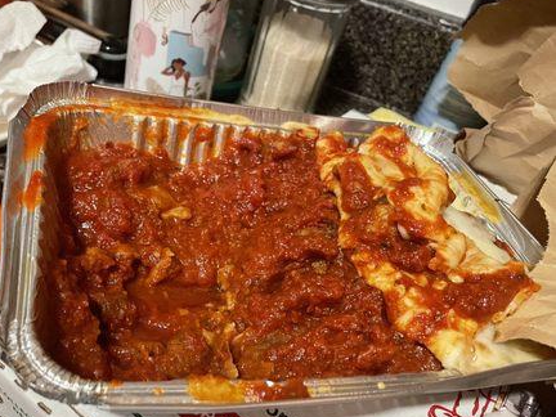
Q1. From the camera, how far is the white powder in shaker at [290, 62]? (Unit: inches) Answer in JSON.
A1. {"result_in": 24.5}

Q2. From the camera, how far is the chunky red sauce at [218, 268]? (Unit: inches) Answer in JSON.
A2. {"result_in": 20.3}

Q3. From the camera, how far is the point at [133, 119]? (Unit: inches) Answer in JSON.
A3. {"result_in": 21.2}

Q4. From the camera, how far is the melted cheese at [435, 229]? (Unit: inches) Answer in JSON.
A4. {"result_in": 19.7}

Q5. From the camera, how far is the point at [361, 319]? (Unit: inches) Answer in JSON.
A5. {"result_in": 19.2}

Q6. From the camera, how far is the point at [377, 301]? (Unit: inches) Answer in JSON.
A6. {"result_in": 19.4}

